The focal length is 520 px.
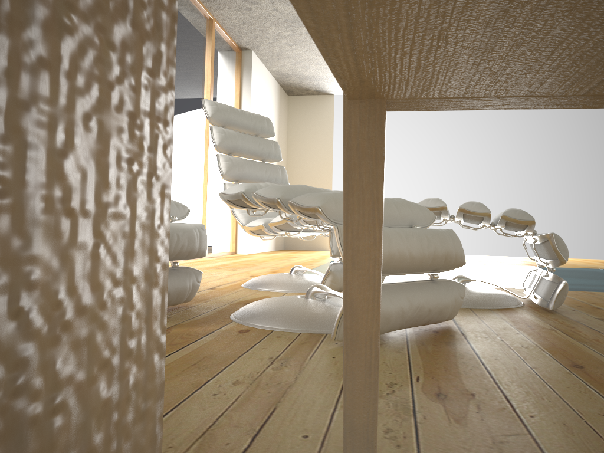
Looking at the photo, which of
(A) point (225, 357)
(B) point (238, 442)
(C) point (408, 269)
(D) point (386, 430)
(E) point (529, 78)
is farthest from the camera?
(C) point (408, 269)

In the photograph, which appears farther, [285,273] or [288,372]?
[285,273]

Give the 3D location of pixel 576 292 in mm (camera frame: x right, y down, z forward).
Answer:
(1444, 428, 2750)

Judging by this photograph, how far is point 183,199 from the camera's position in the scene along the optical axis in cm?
471

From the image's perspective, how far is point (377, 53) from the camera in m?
0.32

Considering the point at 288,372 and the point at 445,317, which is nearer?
the point at 288,372

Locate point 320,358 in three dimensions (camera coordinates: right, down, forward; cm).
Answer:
(4, 33, 116)

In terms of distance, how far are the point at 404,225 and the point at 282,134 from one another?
6.50 m

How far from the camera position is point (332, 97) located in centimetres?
822

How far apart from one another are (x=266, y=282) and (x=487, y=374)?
5.09 ft

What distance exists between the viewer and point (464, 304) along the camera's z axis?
2.04 meters

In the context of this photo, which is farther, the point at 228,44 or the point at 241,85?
the point at 241,85

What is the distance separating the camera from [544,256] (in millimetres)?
2084

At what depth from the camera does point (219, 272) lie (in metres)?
3.48

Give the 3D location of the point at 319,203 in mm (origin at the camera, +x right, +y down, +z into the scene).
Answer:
(47, -18, 1353)

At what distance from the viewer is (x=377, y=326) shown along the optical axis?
1.42 feet

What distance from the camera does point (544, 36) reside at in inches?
11.1

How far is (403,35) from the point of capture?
0.29 metres

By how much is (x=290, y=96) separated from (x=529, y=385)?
7684mm

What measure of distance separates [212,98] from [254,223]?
10.3 ft

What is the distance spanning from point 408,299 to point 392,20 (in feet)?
3.98

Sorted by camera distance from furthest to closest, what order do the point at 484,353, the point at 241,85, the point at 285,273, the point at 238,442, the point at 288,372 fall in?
the point at 241,85, the point at 285,273, the point at 484,353, the point at 288,372, the point at 238,442

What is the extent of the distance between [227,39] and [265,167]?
3434 mm
